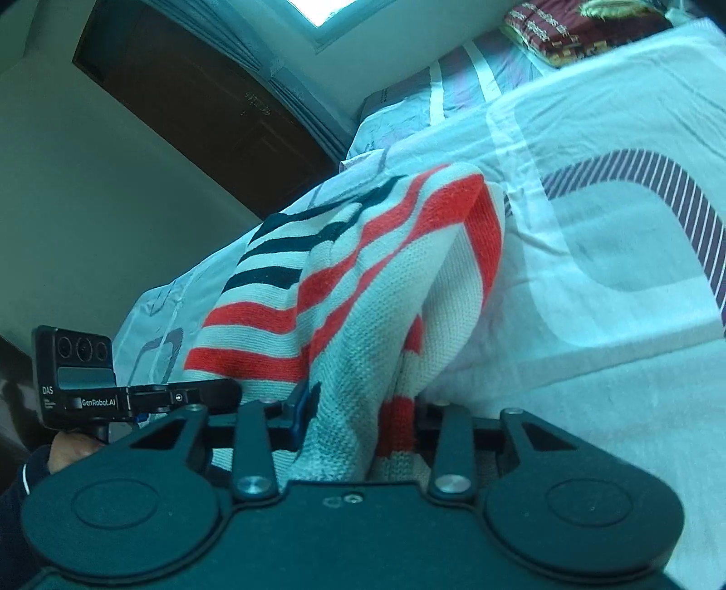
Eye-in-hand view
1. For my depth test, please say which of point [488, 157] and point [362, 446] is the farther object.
Point [488, 157]
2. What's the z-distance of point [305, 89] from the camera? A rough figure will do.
1.4 metres
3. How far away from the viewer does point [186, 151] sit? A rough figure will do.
2.0 metres
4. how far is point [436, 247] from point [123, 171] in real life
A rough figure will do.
2.4 metres
